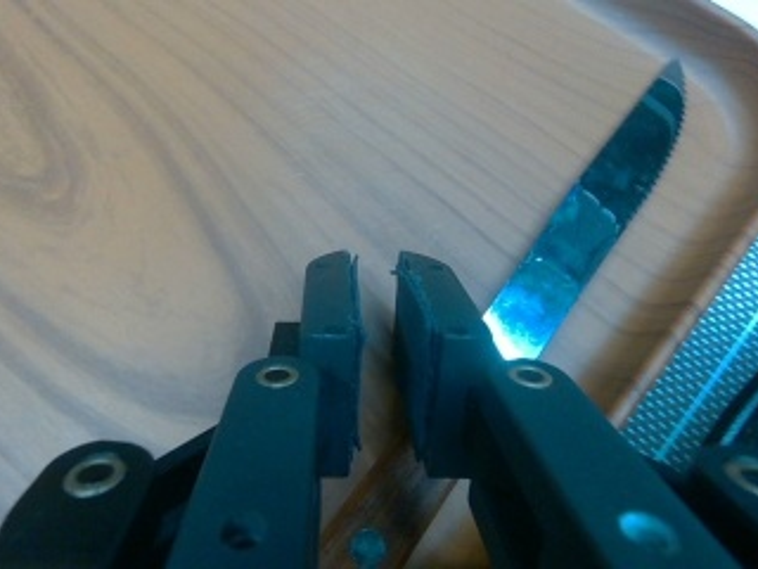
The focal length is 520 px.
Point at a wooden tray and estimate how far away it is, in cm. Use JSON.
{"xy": [110, 160], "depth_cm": 12.5}
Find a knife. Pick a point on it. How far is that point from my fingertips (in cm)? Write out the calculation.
Where the fingertips would meet: pixel (373, 324), depth ≈ 11.2 cm
Knife: pixel (586, 226), depth ≈ 11.8 cm
Forward = object depth − fingertip depth = 11.8 − 11.2 = 0.6 cm
Right of the fingertips ≈ 4.9 cm
Down from the fingertips ≈ -2.2 cm
Total distance = √(forward² + right² + down²) = √(0.6² + 4.9² + (-2.2)²) = 5.4 cm
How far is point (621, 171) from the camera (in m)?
0.123
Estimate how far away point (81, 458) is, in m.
0.061
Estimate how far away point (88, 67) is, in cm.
13.5
